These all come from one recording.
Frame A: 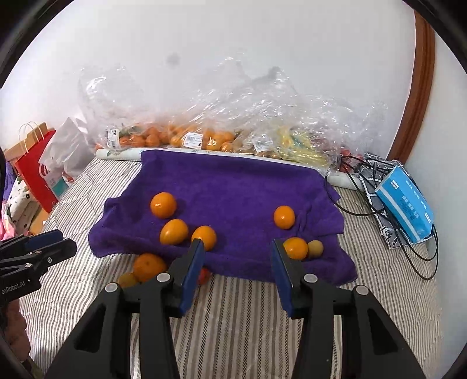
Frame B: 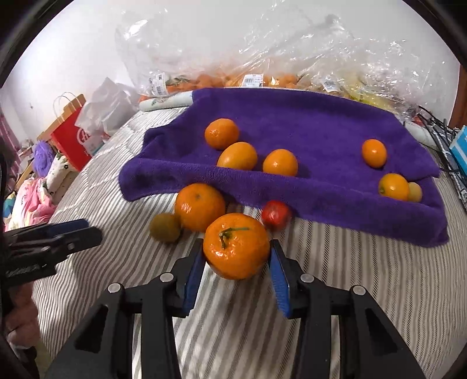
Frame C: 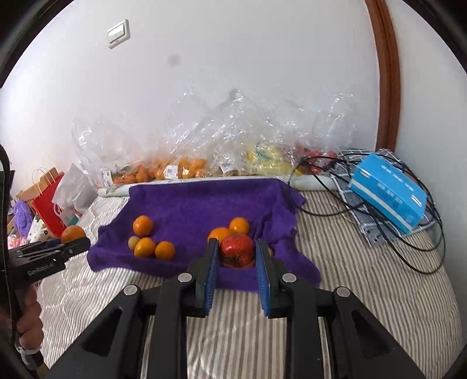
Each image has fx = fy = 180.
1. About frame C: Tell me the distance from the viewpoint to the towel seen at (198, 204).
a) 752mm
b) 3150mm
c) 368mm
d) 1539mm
c
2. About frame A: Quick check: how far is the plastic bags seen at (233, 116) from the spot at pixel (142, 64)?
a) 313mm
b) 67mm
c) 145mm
a
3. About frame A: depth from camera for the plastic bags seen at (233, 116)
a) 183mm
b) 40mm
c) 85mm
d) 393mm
d
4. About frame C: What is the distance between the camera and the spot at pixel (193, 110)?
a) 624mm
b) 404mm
b
